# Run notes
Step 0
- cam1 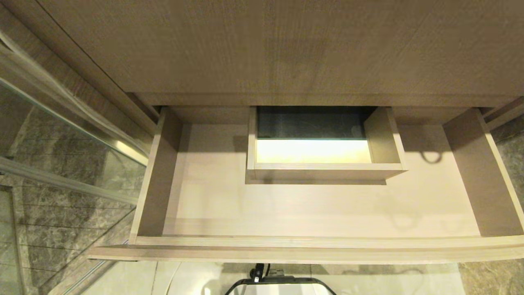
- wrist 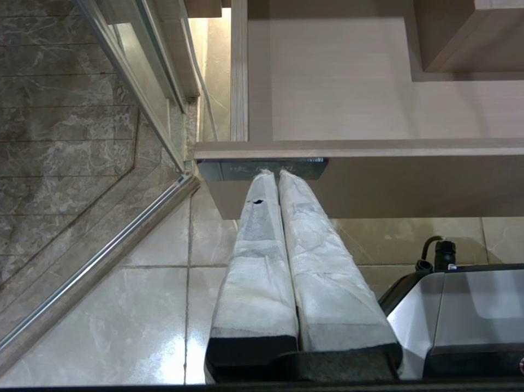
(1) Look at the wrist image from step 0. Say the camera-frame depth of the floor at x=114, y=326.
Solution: 25.5 inches.
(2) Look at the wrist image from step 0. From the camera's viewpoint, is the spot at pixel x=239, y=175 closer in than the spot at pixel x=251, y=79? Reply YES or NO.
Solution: YES.
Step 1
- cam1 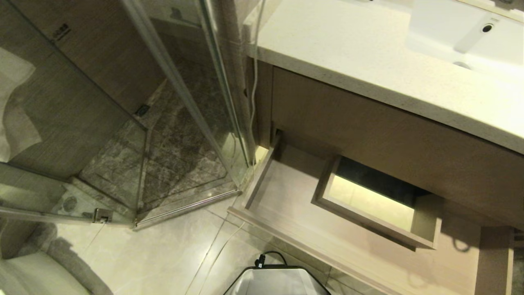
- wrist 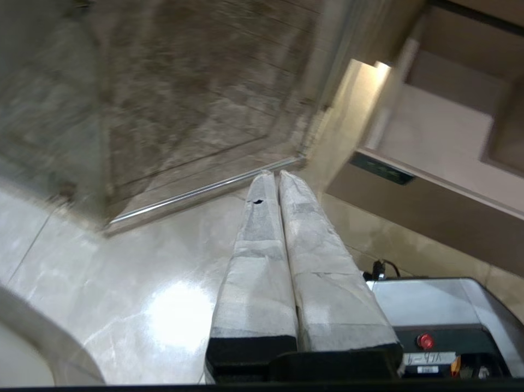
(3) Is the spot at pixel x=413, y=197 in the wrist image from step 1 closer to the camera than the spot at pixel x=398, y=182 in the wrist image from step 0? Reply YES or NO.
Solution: NO.
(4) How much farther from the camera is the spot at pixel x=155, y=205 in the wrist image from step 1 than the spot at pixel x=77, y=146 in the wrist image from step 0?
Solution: 8.8 inches.
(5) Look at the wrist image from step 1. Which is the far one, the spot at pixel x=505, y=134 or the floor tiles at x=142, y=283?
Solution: The floor tiles at x=142, y=283.
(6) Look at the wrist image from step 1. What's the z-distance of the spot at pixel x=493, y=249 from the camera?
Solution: 27.9 inches.
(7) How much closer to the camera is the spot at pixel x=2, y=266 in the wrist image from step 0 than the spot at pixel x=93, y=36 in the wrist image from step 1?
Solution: 17.5 inches.
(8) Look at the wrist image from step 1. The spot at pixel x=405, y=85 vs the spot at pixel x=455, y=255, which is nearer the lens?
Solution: The spot at pixel x=405, y=85.
